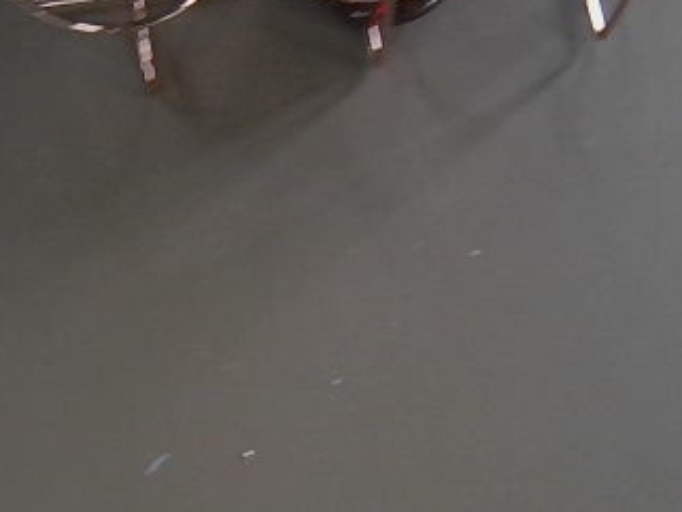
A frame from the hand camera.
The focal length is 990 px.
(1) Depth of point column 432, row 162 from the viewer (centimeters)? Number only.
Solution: 38.7
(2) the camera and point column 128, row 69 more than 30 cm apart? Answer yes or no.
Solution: Yes.
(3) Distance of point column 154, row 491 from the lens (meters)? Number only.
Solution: 0.353
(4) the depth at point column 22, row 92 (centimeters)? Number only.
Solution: 38.7
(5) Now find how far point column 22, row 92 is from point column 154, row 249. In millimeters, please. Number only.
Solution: 82
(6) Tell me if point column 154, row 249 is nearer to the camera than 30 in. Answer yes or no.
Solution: Yes.
